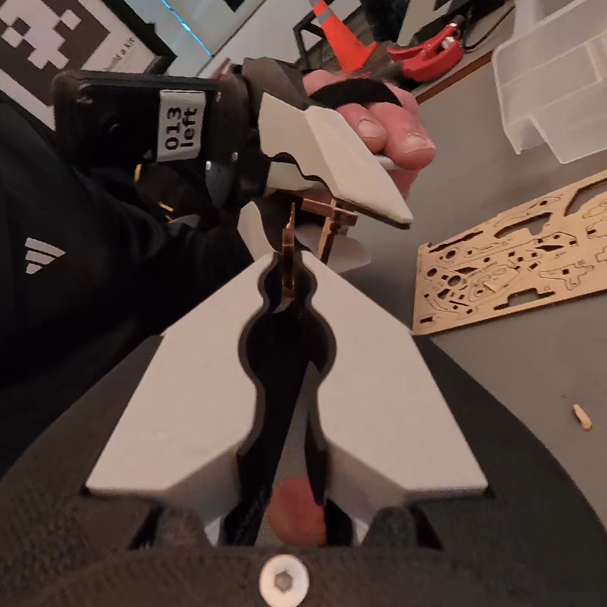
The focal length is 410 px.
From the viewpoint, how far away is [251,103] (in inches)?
8.03

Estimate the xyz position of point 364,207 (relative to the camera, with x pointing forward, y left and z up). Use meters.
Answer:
(0.143, -0.021, 0.033)

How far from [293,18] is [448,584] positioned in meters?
5.041

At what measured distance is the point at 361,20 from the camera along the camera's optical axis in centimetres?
388.7

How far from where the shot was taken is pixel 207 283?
1.324 feet

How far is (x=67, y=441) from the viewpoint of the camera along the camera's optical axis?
0.069 metres

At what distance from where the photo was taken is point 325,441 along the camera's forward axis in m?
0.072

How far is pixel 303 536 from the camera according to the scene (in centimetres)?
12.4

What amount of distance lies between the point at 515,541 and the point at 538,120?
281 millimetres

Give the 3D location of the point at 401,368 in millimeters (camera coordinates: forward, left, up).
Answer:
(87, -20, -13)

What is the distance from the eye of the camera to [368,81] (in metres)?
0.190

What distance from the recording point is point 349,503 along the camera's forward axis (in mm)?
75

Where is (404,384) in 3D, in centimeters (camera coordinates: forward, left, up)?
(8.3, -2.0, -1.6)

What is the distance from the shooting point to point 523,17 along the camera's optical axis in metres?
0.353
